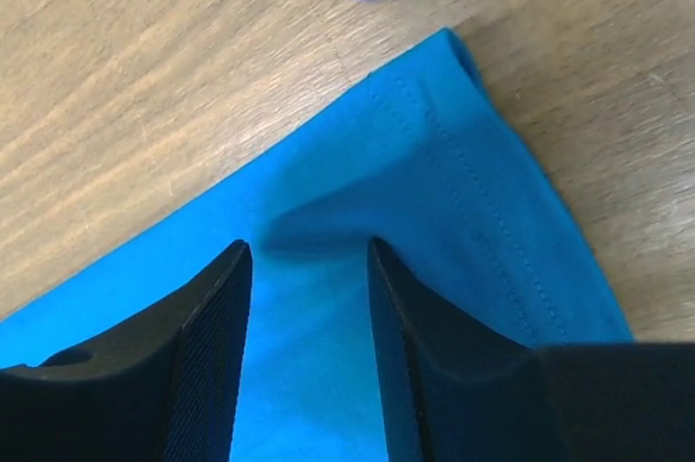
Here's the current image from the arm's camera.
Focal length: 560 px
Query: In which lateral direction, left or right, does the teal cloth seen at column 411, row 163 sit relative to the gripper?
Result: right
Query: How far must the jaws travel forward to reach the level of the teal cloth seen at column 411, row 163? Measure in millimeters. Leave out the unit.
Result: 11
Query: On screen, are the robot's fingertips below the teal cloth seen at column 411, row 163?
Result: yes
